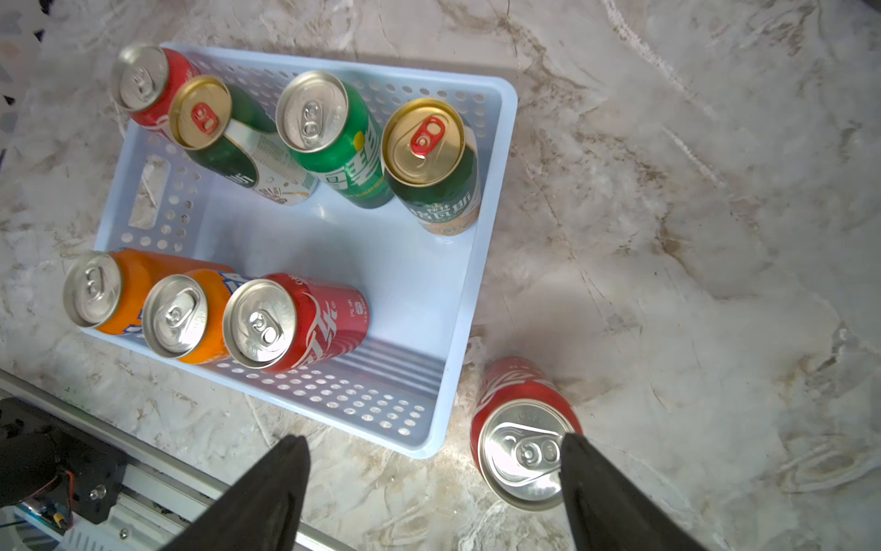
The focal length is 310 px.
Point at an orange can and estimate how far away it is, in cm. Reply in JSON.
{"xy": [111, 280], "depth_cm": 23.1}
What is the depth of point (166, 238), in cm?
32.1
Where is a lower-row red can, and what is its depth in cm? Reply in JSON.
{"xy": [295, 322], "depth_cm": 19.7}
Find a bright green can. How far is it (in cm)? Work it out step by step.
Location: (328, 129)
Opposite edges: (300, 164), (374, 119)
Span in the image = √((374 - 300)² + (164 - 119)²) = 87 px
Real span ≈ 6.1 cm
Distance from the camera = focal length × real span / span in the image = 310 × 6.1 / 87 = 21.7 cm
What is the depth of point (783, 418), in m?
0.240
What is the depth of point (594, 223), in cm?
27.8
